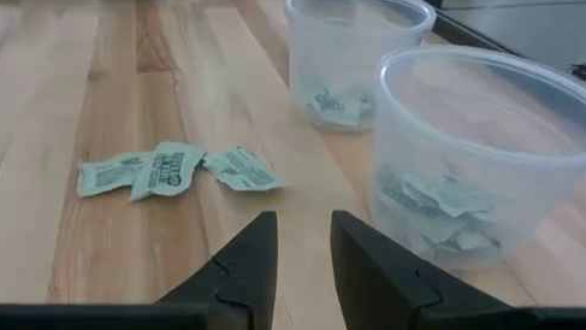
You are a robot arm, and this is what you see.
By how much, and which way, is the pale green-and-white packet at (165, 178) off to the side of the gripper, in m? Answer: 0.076 m left
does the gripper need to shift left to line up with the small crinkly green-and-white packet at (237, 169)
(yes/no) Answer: yes
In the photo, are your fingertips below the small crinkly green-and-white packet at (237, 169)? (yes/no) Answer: yes
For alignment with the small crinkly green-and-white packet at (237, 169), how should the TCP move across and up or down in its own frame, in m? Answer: 0.030 m left, 0.044 m down
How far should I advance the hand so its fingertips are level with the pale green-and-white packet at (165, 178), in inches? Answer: 5.3 in
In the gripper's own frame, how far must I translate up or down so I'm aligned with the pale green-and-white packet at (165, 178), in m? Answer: 0.045 m down
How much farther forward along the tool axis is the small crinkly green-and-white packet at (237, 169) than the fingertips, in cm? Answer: 14.9 cm
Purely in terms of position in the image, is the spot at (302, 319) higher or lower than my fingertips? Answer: lower
